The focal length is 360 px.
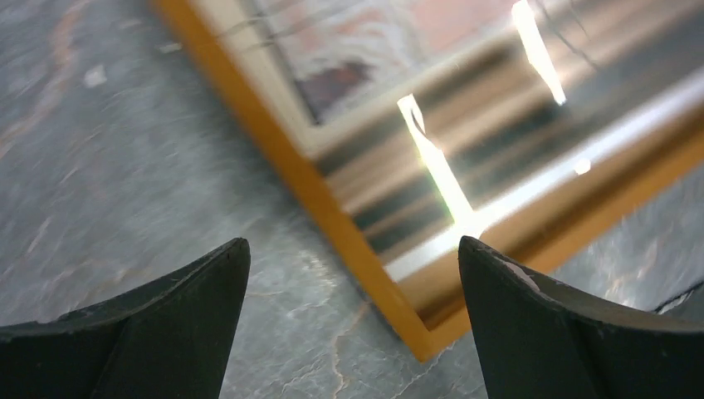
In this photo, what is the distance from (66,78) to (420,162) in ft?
0.757

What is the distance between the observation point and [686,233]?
12.60 inches

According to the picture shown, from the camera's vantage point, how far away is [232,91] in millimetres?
228

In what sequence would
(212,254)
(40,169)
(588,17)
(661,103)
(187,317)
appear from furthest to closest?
(661,103) > (588,17) > (40,169) > (212,254) > (187,317)

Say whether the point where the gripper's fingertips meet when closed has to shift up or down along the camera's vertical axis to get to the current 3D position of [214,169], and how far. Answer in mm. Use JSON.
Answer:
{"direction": "up", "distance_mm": 39}

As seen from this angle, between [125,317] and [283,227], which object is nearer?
[125,317]

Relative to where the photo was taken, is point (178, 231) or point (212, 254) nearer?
point (212, 254)

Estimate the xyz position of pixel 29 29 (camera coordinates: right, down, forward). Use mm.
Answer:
(-189, -98, 206)

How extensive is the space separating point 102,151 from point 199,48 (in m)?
0.090

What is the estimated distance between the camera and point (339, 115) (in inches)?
9.67

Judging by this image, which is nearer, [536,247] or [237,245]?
[237,245]

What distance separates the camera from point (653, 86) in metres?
0.274

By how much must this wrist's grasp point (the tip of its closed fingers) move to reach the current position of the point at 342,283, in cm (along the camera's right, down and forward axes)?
(-1.0, 4.5, 12.4)

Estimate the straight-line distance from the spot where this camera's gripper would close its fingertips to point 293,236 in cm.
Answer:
11.8

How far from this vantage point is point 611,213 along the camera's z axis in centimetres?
27.8

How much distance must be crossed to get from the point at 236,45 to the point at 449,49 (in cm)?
14.2

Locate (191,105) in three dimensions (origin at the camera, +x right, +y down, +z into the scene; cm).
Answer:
(-10.7, -6.1, 22.9)

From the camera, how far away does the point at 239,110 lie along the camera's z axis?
230 mm

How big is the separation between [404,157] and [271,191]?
0.321 feet

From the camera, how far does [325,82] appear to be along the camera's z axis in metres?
0.240

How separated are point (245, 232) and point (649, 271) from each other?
1.158ft

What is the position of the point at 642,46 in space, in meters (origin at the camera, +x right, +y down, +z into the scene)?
(0.213, -0.114, 0.265)

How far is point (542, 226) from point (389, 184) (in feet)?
0.431

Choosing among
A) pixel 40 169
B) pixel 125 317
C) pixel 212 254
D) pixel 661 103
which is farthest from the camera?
pixel 661 103

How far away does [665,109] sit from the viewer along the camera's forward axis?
28.0cm

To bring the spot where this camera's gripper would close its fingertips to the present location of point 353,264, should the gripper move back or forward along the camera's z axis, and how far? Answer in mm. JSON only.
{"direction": "forward", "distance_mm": 104}

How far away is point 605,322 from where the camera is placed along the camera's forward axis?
64 mm
